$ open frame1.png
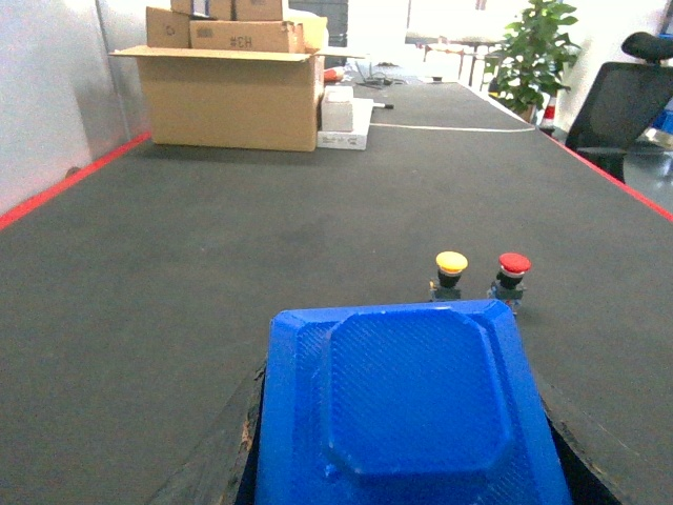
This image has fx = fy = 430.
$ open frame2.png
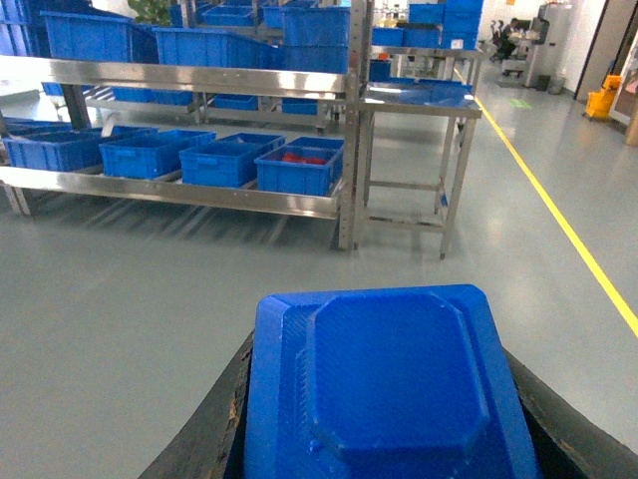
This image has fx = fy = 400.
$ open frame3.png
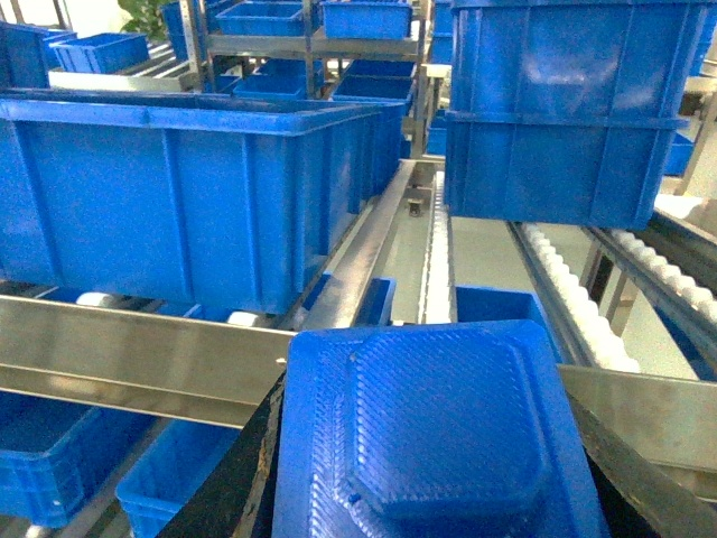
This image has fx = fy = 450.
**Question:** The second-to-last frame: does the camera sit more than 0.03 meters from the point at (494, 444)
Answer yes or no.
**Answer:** Yes.

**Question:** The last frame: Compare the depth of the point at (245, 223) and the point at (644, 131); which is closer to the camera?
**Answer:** The point at (245, 223).

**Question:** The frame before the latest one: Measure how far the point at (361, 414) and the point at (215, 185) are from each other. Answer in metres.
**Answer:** 2.068 meters.

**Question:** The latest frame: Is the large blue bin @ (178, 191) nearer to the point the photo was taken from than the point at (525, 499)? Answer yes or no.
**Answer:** No.

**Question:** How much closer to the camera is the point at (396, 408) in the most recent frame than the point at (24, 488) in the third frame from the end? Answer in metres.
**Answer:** 0.289 meters.

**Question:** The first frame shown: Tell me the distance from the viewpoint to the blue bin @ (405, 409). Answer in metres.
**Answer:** 0.067 meters.

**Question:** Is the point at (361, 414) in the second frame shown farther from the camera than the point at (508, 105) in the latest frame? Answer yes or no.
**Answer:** No.

